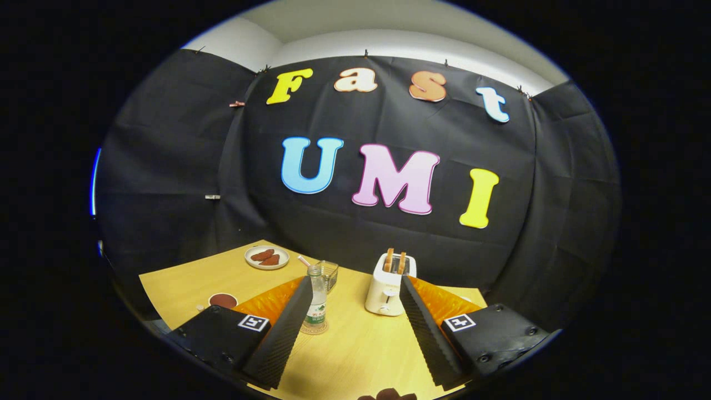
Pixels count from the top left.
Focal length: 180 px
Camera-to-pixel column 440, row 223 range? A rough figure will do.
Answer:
0.71 m
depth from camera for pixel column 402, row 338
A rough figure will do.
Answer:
0.35 m
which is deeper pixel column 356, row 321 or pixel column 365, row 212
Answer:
pixel column 365, row 212
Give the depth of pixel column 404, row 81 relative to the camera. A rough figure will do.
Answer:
0.66 m
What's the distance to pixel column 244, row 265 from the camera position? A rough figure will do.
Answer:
0.62 m
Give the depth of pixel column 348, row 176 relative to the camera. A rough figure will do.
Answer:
0.77 m
